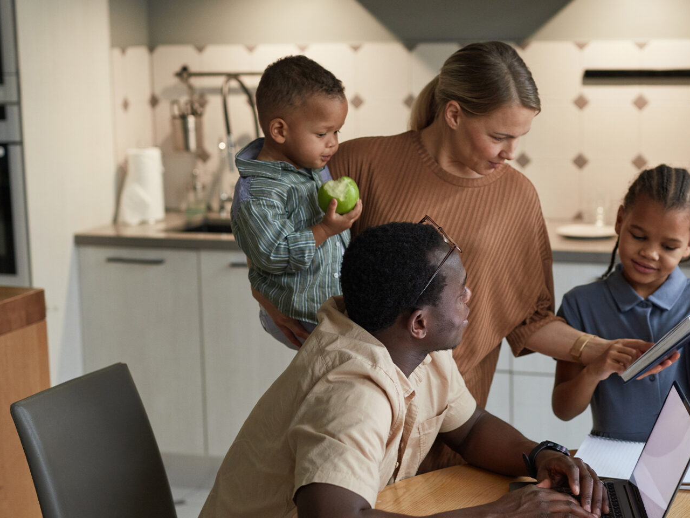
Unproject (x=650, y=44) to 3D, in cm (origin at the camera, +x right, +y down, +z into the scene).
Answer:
(104, -73, 288)

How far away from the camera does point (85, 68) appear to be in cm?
319

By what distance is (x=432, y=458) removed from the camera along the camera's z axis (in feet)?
5.21

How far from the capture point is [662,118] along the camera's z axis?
290 centimetres

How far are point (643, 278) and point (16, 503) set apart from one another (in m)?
1.54

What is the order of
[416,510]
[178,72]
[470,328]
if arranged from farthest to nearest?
[178,72] → [470,328] → [416,510]

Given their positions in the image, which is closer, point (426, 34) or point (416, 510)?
point (416, 510)

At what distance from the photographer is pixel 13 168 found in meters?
2.91

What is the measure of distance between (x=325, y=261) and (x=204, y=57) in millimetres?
1949

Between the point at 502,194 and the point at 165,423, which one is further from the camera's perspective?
the point at 165,423

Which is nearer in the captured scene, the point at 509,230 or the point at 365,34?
the point at 509,230

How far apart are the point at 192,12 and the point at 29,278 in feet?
3.89

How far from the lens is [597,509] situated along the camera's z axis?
1181 mm

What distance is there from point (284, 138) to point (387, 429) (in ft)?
2.29

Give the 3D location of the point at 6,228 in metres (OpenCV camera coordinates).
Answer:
(-1.12, -0.10, 2.96)

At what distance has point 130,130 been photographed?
3.45 meters

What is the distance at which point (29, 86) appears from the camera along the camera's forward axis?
2.90 m

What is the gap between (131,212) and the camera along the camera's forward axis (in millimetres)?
3261

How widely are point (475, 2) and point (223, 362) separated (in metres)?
1.54

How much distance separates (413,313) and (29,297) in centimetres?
128

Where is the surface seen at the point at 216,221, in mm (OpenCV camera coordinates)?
(-479, -141, 3288)

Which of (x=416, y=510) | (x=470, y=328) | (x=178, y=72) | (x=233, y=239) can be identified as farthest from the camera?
(x=178, y=72)

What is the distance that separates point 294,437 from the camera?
1.13 metres
